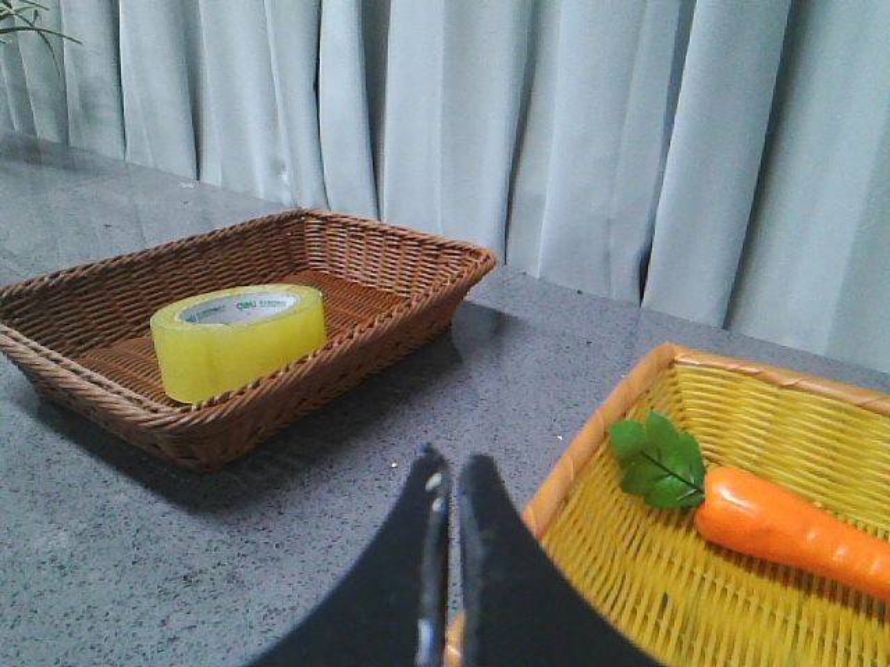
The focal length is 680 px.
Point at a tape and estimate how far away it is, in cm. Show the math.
Location: (220, 339)
Opposite edges: (158, 358), (322, 317)
Span in the image = √((322 − 158)² + (358 − 317)²) = 169 px
True span ≈ 10.5 cm
Depth = focal length × true span / span in the image = 680 × 10.5 / 169 = 42.2 cm
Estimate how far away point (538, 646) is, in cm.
6.3
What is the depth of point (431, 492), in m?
0.10
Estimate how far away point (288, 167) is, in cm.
89.8
